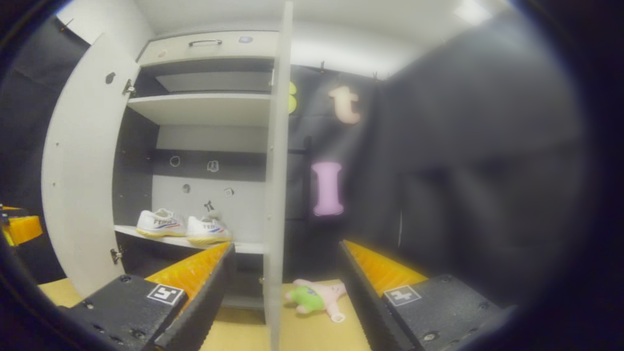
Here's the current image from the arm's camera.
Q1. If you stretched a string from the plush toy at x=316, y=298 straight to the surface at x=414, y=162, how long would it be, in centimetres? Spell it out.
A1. Eighty-nine centimetres

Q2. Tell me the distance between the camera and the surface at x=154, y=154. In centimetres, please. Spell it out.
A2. Sixty-two centimetres

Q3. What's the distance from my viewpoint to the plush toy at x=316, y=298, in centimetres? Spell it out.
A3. Sixty-four centimetres

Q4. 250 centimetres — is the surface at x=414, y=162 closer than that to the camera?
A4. Yep

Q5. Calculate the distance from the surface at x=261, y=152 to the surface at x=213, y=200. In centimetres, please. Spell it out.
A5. Twenty-eight centimetres

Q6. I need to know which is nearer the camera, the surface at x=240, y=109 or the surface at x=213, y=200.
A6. The surface at x=240, y=109

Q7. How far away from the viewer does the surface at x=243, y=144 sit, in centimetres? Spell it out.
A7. Seventy-two centimetres

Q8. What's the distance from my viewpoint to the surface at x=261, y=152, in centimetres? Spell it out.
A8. Seventy-three centimetres

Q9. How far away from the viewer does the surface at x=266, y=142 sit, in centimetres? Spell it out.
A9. Seventy-four centimetres

